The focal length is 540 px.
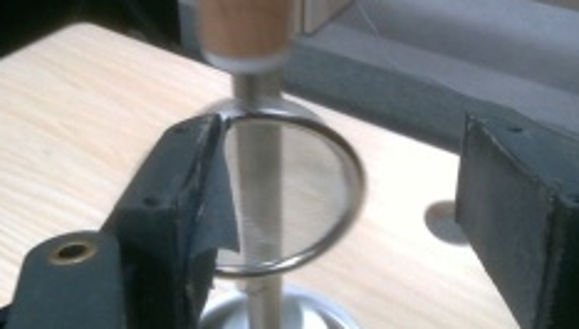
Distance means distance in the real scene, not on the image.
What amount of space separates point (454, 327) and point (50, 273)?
14.36 inches

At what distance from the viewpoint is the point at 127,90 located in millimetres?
587

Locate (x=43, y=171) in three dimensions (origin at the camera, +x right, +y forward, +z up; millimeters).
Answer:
(-225, 495, -6)

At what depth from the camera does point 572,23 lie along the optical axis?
91.57 inches

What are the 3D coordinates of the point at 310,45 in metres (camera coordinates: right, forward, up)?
(0.087, 2.174, 0.488)

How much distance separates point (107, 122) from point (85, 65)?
0.394ft

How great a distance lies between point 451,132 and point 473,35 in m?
0.672

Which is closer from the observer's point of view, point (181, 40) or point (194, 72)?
point (194, 72)

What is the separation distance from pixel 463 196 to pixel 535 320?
3.2cm

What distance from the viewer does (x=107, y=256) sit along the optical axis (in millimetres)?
67

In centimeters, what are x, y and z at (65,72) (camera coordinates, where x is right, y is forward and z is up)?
(-25.7, 61.3, 10.6)

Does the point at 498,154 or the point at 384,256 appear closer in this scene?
the point at 498,154

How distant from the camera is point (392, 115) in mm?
1854

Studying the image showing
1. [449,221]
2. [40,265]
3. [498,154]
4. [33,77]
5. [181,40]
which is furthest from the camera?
[181,40]

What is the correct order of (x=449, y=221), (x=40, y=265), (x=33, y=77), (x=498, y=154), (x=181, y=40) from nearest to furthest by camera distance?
(x=40, y=265), (x=498, y=154), (x=449, y=221), (x=33, y=77), (x=181, y=40)

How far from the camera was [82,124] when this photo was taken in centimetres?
54.4

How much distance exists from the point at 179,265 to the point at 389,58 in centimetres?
212.0

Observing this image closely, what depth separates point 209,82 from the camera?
59.8 centimetres

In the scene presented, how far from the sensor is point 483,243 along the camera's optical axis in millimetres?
95

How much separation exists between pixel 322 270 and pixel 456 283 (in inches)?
3.95

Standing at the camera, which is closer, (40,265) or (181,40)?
(40,265)

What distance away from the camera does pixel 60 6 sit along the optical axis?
149.3 centimetres

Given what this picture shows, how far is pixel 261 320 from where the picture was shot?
297 millimetres
